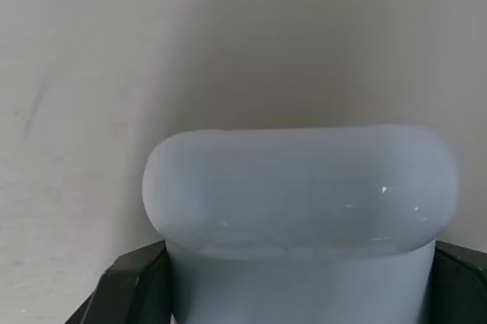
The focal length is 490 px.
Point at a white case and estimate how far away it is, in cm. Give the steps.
Location: (301, 257)
Endpoints: (169, 254), (434, 254)
Size in pixels = 434 − 169 = 265 px
True size ≈ 4.7 cm
Depth = focal length × true size / size in pixels = 490 × 4.7 / 265 = 8.7 cm
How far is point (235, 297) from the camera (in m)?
0.086
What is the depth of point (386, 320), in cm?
8.6
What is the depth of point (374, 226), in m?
0.076
